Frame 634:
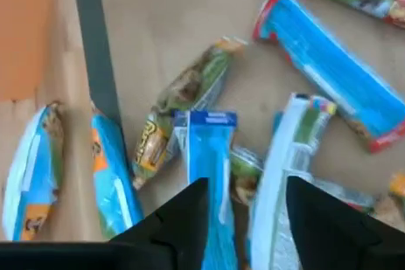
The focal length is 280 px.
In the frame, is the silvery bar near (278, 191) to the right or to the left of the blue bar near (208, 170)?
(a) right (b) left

(a)

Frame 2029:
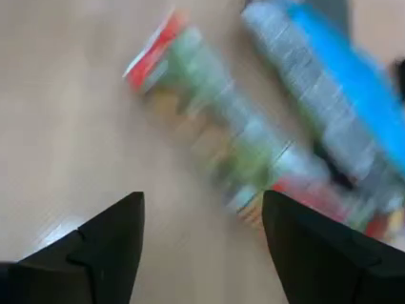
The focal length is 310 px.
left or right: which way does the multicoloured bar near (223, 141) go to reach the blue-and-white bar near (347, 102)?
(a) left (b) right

(b)

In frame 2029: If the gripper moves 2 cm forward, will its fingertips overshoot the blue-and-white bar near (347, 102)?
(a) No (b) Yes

(a)

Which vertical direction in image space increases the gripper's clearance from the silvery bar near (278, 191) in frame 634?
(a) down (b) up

(b)

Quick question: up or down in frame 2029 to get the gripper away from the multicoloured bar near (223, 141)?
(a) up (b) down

(b)

